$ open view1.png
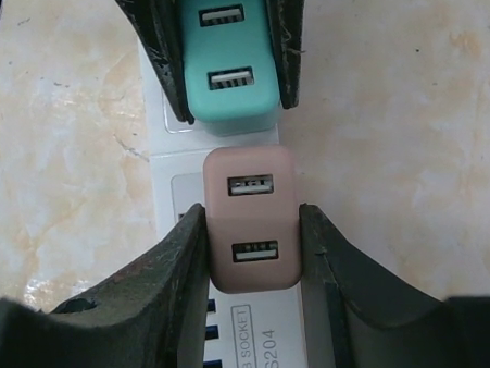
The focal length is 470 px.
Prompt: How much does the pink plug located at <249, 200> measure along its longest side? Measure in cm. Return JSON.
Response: {"result_cm": 3.9}

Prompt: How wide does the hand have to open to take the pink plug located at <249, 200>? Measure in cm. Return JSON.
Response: {"result_cm": 2.5}

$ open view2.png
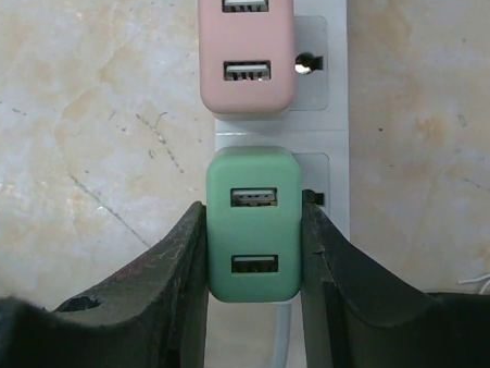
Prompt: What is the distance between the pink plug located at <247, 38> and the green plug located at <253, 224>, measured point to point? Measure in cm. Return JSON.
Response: {"result_cm": 4.9}

